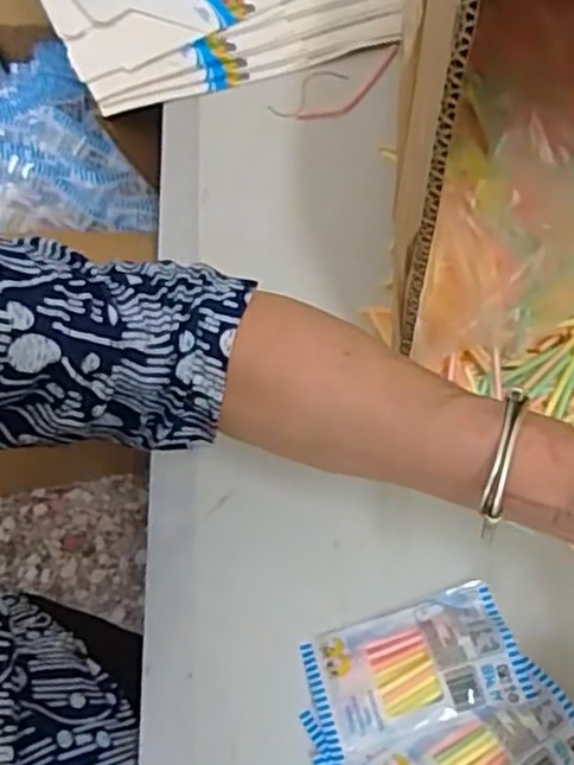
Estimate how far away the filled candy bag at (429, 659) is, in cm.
40.0
